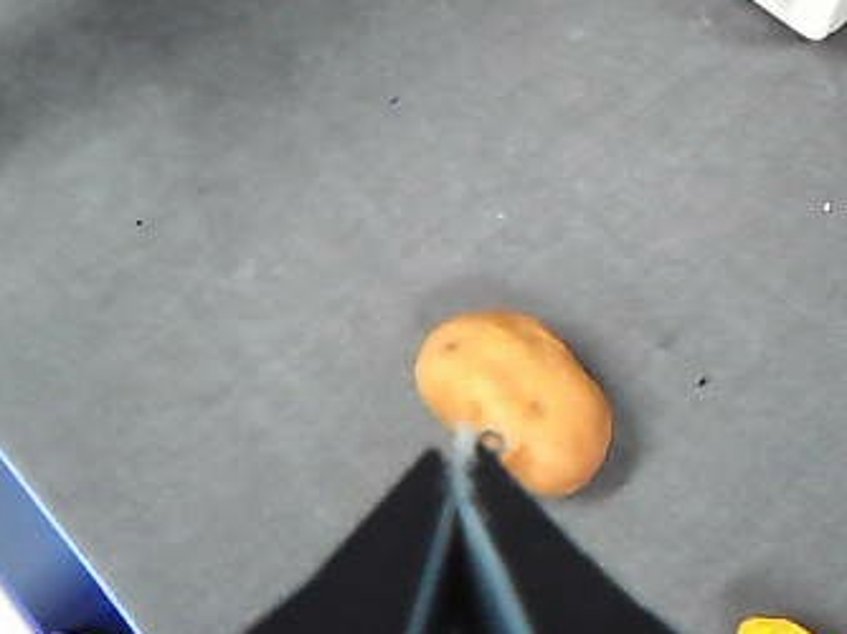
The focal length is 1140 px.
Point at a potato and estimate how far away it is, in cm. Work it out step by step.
Location: (495, 371)
Edges: (434, 327), (603, 458)
Span in pixels = sqrt((603 - 434)**2 + (458 - 327)**2) = 214 px
True span ~ 9.0 cm
Depth = focal length * true span / span in pixels = 1140 * 9.0 / 214 = 47.9 cm
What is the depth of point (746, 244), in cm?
55.5
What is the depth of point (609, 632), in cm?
8.9
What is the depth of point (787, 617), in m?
0.475
